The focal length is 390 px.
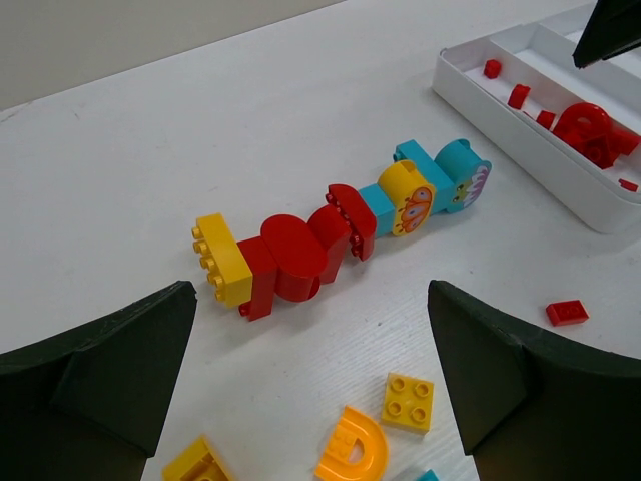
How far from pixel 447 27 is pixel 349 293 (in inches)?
17.75

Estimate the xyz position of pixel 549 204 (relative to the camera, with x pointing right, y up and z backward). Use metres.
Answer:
(0.214, 0.039, -0.369)

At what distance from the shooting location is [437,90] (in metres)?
0.464

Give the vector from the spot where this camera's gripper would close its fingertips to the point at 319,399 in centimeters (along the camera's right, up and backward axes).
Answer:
(0.3, -9.3, -13.0)

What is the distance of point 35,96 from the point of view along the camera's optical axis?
497mm

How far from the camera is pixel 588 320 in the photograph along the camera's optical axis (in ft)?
0.995

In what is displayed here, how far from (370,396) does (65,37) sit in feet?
1.737

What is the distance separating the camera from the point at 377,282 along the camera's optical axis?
13.04 inches

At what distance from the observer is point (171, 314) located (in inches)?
5.14

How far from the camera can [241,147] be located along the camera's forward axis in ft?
1.417

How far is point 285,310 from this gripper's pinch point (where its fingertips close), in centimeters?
17.6

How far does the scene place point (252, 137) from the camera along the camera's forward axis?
441 millimetres

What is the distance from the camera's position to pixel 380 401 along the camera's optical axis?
0.908 ft

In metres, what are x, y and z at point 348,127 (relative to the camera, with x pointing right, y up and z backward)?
(0.028, 0.134, -0.443)

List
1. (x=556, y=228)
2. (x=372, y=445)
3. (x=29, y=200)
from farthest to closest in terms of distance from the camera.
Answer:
1. (x=29, y=200)
2. (x=556, y=228)
3. (x=372, y=445)

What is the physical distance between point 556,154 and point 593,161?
1.74 inches

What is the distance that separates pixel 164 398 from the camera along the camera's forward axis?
4.89 inches

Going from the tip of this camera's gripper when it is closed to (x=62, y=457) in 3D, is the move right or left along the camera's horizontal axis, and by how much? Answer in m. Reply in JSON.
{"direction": "left", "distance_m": 0.046}

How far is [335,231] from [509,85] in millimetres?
330

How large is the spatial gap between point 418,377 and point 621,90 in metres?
0.404

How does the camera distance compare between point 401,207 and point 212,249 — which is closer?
point 212,249

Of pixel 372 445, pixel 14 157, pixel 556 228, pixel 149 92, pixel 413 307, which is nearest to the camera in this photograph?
pixel 372 445

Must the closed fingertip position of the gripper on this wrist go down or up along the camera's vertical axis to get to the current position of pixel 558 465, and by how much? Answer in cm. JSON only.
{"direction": "down", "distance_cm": 2.4}

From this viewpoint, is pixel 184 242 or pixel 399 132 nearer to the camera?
pixel 184 242

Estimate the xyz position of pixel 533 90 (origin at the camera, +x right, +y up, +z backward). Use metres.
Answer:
(0.238, 0.177, -0.441)

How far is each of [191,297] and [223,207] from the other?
24.4cm

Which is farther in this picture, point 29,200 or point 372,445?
point 29,200
